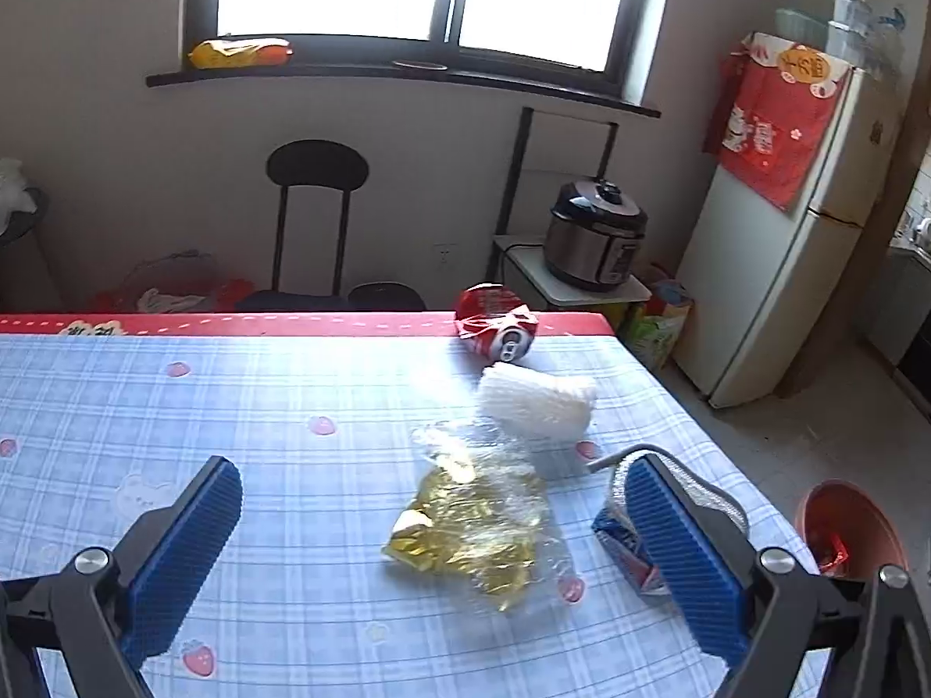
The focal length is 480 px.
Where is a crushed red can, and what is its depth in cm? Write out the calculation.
Pixel: (497, 325)
Edge pixels: (457, 302), (532, 341)
Span in pixels = √((532 - 457)² + (341 - 302)²) = 85 px
Physical span ≈ 10.3 cm
Distance from the camera = focal length · physical span / span in pixels = 480 · 10.3 / 85 = 58.2 cm
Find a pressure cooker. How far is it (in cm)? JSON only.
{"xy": [597, 227], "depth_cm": 120.7}
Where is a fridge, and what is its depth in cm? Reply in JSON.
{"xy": [761, 269], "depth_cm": 136.3}
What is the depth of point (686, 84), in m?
1.39
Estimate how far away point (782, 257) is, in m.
1.28
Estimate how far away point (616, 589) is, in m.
0.35
